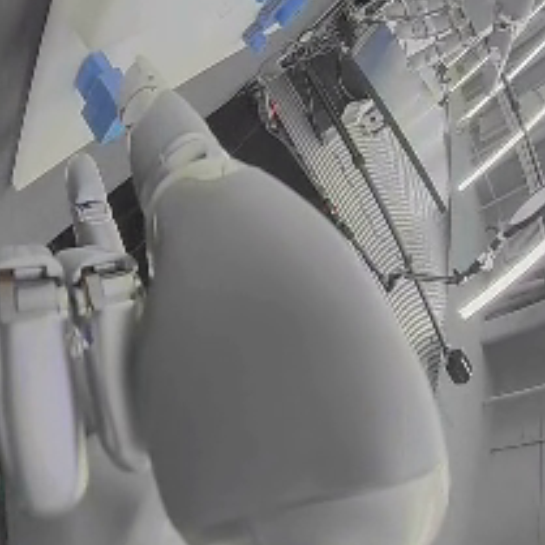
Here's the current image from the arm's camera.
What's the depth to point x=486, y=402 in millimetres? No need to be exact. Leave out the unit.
2912
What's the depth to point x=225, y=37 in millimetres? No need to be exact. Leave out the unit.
259
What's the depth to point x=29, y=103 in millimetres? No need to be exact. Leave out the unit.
109
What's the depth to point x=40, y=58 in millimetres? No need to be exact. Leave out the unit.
93
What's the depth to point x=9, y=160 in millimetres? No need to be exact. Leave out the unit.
139
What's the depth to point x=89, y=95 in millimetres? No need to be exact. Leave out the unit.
117
